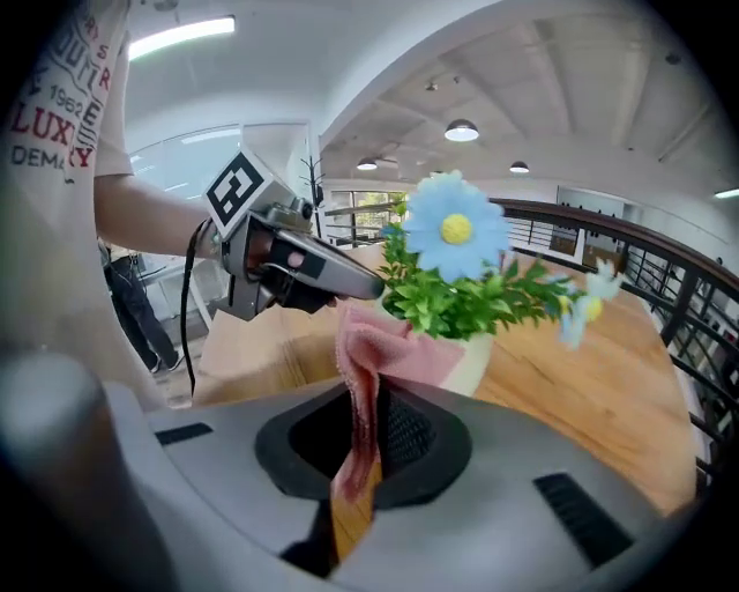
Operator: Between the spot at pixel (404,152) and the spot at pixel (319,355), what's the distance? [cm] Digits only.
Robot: 607.4
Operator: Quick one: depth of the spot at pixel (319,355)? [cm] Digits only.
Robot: 21.0
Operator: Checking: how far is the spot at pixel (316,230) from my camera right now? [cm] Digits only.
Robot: 238.0
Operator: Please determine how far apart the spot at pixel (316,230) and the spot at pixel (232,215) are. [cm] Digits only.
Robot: 249.0
